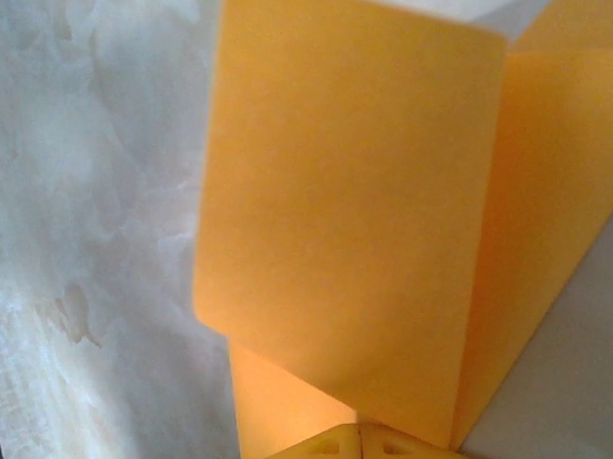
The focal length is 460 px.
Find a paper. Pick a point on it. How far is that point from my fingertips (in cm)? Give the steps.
Where the fingertips would meet: pixel (362, 449), depth ≈ 9.3 cm
Paper: pixel (347, 199), depth ≈ 8.0 cm
Ahead = object depth − fingertip depth = 8.0 − 9.3 = -1.3 cm
Right of the fingertips ≈ -0.3 cm
Down from the fingertips ≈ -4.8 cm
Straight-line distance = √(ahead² + right² + down²) = √((-1.3)² + (-0.3)² + (-4.8)²) = 5.0 cm
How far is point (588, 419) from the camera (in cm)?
6.3
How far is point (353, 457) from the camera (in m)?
0.076
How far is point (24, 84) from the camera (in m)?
0.177
